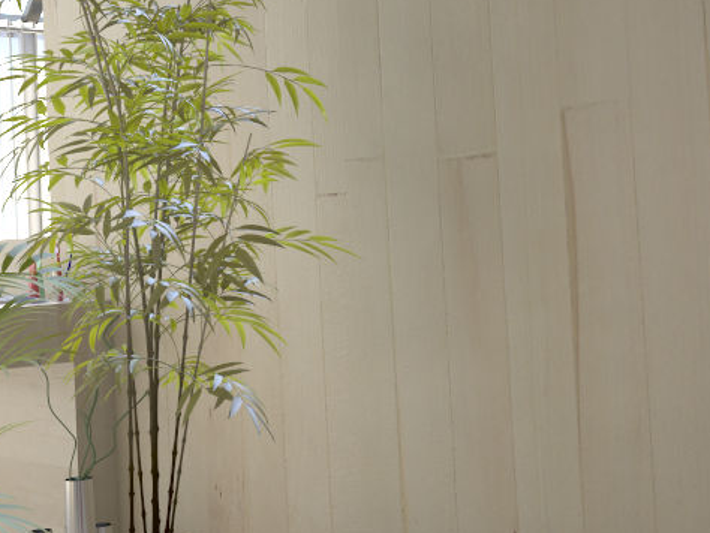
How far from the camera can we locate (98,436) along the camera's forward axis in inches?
161

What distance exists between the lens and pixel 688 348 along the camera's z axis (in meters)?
2.52

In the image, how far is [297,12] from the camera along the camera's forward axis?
3.37 meters

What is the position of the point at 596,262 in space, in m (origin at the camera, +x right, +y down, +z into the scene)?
(0.49, -0.01, 2.68)

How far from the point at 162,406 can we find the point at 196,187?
1.23m

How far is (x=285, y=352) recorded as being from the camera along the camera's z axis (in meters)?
3.47

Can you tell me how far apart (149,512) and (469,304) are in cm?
150

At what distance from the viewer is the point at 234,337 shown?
143 inches

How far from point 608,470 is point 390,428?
652mm

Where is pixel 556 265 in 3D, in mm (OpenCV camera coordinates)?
(421, -2, 2759)

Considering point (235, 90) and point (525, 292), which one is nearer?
point (525, 292)

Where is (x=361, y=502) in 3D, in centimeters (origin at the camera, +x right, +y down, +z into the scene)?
(2, 57, 327)

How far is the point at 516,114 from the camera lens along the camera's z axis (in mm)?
2821

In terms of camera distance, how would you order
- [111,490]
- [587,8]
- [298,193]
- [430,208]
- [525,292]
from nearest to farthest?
[587,8] < [525,292] < [430,208] < [298,193] < [111,490]

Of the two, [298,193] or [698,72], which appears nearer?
[698,72]

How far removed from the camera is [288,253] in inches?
136

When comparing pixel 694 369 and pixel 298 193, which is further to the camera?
pixel 298 193

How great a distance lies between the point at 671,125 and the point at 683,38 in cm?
17

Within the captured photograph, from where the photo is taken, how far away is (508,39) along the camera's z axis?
2826mm

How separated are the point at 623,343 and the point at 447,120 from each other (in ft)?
2.22

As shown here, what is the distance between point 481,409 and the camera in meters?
2.95

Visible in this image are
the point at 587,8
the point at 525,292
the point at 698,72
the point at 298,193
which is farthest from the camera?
the point at 298,193

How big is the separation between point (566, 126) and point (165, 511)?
1.86m
